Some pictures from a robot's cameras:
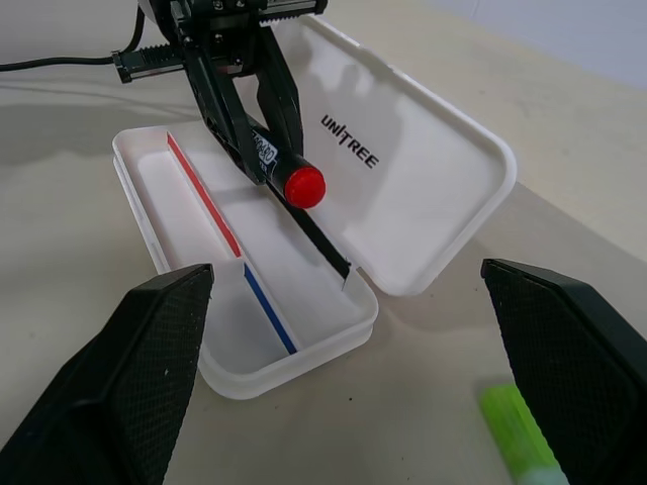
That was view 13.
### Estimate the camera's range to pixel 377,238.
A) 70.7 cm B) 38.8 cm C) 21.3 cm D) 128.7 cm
C

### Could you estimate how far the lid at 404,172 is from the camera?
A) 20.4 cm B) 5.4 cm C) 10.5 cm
A

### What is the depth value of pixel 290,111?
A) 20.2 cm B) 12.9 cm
A

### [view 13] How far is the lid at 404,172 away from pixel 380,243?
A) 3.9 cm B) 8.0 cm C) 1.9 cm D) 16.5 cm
A

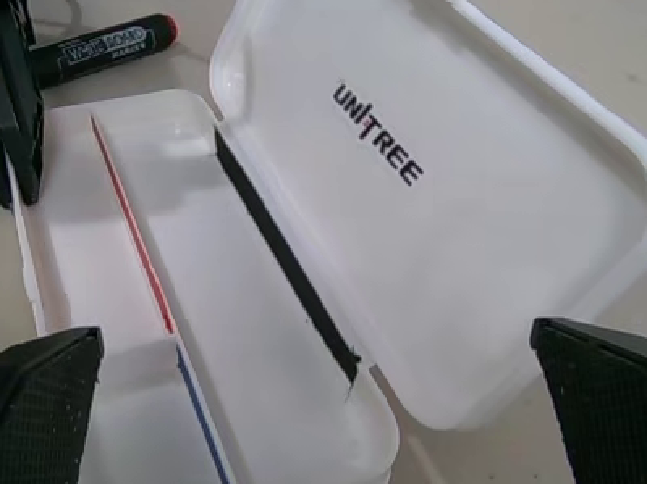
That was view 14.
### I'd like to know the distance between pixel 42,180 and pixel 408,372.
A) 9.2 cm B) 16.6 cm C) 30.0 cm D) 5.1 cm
B

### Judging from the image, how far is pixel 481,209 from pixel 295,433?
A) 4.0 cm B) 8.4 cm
B

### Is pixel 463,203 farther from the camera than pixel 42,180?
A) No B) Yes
A

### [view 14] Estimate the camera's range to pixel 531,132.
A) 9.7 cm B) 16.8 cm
B

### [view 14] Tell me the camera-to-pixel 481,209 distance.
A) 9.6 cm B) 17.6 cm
B

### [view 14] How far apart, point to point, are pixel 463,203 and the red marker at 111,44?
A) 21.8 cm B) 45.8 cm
A

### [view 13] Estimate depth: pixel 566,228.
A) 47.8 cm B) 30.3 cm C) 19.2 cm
B

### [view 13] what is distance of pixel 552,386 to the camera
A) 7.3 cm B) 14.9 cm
A

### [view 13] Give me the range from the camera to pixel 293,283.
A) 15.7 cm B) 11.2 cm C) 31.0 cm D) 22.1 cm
D

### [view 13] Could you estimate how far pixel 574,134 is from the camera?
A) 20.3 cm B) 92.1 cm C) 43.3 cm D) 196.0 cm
C

